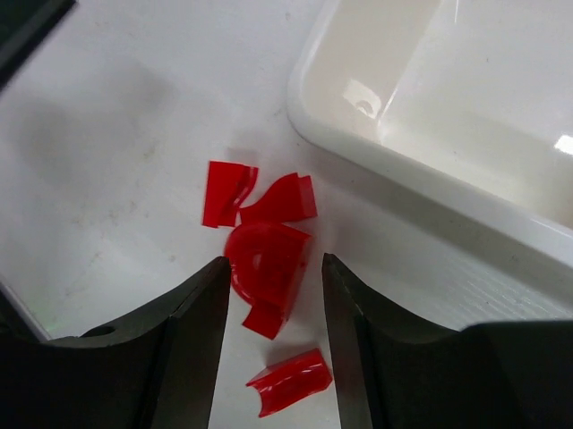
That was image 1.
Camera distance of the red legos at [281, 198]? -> 15.1 cm
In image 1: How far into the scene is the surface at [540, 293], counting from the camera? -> 12.3 cm
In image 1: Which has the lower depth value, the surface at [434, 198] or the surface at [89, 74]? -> the surface at [434, 198]
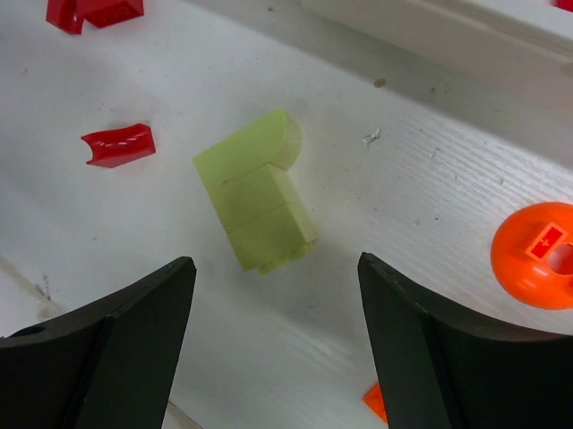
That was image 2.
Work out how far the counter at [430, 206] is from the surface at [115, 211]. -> 17.4 cm
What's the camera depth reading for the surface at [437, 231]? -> 16.5 cm
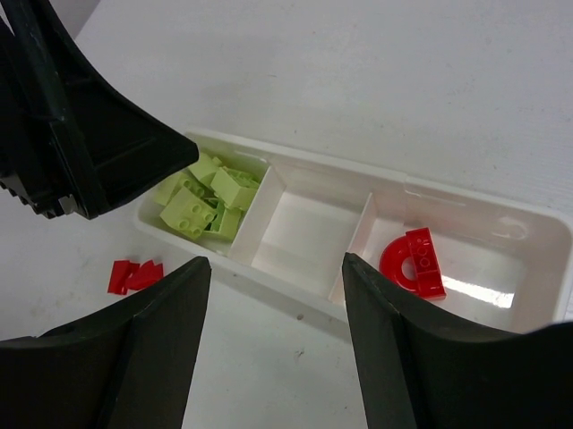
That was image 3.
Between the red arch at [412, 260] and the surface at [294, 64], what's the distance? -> 24.4 cm
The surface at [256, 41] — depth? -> 40.6 cm
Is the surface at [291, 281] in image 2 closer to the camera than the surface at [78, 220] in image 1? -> yep
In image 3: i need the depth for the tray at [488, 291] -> 23.7 cm
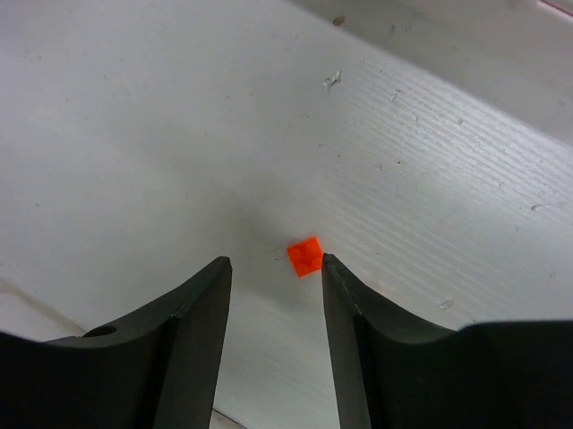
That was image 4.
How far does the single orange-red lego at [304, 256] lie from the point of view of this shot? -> 17.7 cm
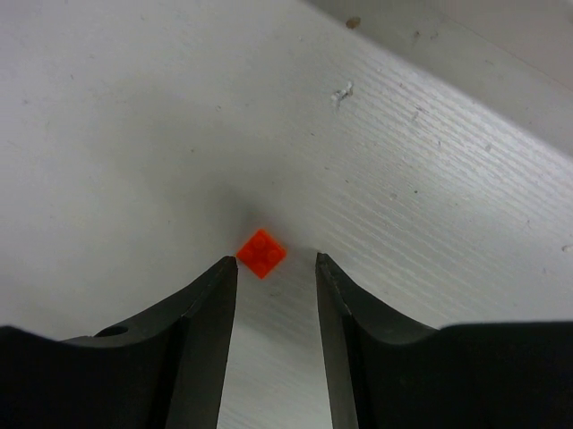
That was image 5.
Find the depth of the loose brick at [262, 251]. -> 15.3 cm
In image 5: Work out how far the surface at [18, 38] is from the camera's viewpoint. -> 14.7 cm
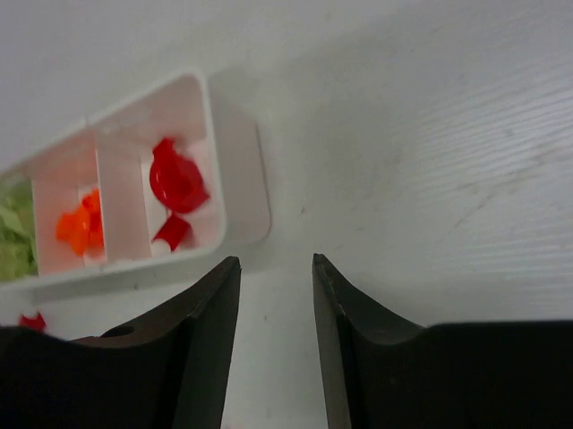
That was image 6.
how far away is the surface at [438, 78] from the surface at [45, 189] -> 30.5 cm
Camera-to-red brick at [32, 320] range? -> 34.3 cm
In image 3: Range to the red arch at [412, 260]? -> 24.8 cm
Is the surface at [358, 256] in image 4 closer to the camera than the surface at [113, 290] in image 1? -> yep
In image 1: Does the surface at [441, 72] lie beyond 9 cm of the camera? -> yep
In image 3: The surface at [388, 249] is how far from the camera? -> 25.8 cm
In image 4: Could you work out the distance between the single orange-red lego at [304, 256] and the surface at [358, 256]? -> 2.6 cm
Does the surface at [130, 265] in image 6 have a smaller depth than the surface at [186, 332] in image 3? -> nope
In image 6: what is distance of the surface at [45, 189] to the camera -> 29.2 cm
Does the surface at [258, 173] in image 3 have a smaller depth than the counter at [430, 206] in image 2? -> nope
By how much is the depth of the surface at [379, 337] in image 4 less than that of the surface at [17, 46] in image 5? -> 8.4 cm
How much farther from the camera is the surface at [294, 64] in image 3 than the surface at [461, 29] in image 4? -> 22.0 cm
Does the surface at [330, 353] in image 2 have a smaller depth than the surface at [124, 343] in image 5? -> nope
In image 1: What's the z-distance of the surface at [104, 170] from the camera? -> 22.1 cm
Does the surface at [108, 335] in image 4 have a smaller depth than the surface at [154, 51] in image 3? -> yep
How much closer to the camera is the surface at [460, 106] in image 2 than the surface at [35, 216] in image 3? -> 27.5 cm
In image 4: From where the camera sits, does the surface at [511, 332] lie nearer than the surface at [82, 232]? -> yep
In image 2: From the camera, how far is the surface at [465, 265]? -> 16.2 cm
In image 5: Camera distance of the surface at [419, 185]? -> 14.3 cm
